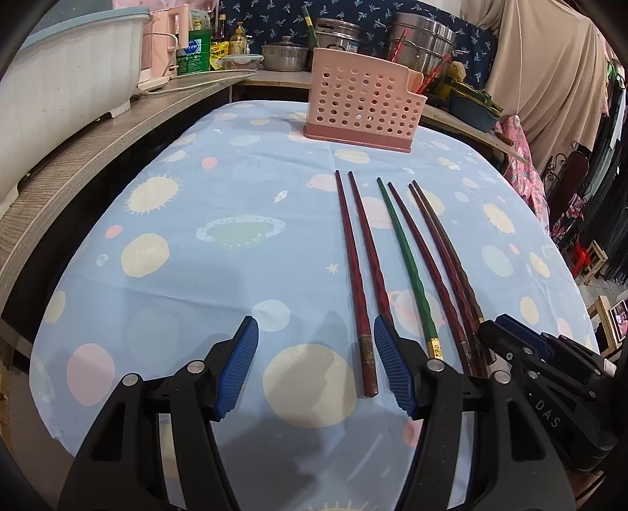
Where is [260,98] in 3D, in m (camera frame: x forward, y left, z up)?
(0.608, 0.164, 0.473)

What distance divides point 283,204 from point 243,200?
0.130ft

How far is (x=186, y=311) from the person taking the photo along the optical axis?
0.462 ft

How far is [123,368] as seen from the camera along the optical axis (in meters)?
0.104

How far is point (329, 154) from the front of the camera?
0.308 m

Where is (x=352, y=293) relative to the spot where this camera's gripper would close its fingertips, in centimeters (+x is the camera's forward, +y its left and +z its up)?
(3.8, -2.7, 0.8)

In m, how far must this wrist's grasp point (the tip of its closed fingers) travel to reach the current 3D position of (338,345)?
0.028

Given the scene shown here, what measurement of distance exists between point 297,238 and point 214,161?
162mm

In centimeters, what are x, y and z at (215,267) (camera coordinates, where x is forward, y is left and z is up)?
(16.7, 7.3, -0.9)

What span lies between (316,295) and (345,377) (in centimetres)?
5.9

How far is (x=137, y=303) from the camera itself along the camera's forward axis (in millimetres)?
136

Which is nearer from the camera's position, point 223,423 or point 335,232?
point 223,423

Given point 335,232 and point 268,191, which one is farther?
point 268,191

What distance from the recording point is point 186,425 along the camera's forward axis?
0.047m

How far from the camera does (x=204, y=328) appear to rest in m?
0.136

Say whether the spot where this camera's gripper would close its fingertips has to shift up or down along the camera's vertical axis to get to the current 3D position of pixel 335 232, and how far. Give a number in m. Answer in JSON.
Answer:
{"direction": "up", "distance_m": 0.054}

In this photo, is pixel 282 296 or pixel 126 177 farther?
pixel 126 177

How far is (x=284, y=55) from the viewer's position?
2.183ft

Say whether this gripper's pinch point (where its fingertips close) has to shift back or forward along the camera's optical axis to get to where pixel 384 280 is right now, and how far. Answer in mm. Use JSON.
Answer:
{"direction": "forward", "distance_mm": 49}

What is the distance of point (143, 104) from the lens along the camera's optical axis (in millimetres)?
275

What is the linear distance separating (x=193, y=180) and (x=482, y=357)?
0.322 metres

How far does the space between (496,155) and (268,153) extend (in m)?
0.983

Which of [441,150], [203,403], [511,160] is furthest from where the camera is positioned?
[511,160]

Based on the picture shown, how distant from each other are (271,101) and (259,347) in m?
0.561

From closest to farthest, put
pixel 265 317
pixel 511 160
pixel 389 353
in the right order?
pixel 389 353
pixel 265 317
pixel 511 160

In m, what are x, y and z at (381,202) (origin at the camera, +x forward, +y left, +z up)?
(0.247, -0.071, 0.056)

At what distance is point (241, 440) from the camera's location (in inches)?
3.76
